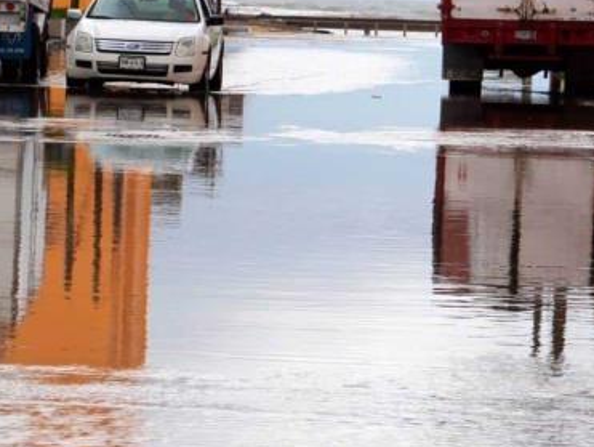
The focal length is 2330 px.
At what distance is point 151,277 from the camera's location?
12035 mm

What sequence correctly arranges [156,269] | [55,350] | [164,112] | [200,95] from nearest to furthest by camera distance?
1. [55,350]
2. [156,269]
3. [164,112]
4. [200,95]

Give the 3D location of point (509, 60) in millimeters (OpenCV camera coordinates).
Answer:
(3305, -2535, 36166)

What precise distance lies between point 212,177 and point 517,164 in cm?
367

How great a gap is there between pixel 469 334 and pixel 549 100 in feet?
85.6

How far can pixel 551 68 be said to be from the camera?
121 ft

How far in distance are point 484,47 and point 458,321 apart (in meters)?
25.4

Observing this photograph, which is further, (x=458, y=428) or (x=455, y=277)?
(x=455, y=277)

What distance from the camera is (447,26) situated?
35.7 metres

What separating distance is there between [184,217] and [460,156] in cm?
732

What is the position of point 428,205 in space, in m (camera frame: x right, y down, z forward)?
(0.94, -0.13, 16.78)

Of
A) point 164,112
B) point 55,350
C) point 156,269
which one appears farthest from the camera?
point 164,112

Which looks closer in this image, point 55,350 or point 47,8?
point 55,350

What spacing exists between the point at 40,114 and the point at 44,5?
903cm

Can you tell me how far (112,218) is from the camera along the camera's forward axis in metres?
15.0

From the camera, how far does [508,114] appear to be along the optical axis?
102 ft

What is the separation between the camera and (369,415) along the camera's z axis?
833 centimetres

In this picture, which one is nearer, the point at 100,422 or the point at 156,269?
the point at 100,422

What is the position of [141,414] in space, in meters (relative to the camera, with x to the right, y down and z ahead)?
(-0.54, 0.67, 8.16)

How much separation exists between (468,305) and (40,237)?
330 cm

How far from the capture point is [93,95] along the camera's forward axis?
1261 inches

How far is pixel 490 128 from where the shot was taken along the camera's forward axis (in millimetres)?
27265

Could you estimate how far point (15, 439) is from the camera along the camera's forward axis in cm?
763
